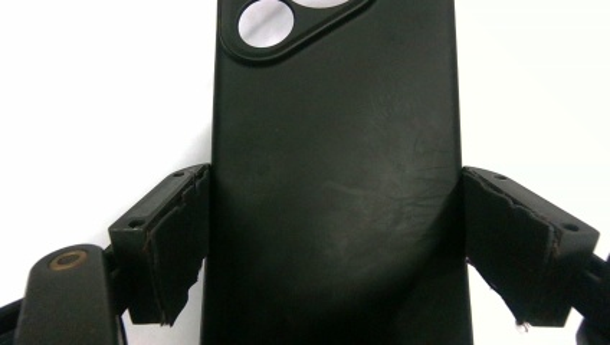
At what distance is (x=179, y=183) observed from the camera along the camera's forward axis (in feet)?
0.263

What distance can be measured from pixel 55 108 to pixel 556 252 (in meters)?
0.205

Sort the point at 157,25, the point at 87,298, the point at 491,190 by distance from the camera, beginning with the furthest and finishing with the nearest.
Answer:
the point at 157,25, the point at 491,190, the point at 87,298

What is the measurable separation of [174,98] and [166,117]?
10 millimetres

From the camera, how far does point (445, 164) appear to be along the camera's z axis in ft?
0.268

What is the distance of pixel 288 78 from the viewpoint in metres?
0.086

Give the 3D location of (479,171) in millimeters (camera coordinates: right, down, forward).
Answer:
(46, 0, 81)

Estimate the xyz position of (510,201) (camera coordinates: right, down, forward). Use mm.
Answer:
(46, 7, 69)

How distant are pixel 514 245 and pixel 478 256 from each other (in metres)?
0.012

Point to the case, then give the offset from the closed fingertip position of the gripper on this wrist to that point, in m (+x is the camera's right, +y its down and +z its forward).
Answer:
[331, 144], offset (-0.003, -0.014, -0.029)

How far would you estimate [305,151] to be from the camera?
3.28 inches

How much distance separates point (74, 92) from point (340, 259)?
162 millimetres

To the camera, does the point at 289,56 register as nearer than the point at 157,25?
Yes

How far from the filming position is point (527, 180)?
0.434 ft

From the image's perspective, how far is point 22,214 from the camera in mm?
143

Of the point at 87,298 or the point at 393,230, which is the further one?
the point at 393,230

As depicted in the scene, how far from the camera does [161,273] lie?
6.5 cm

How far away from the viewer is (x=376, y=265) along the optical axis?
80mm
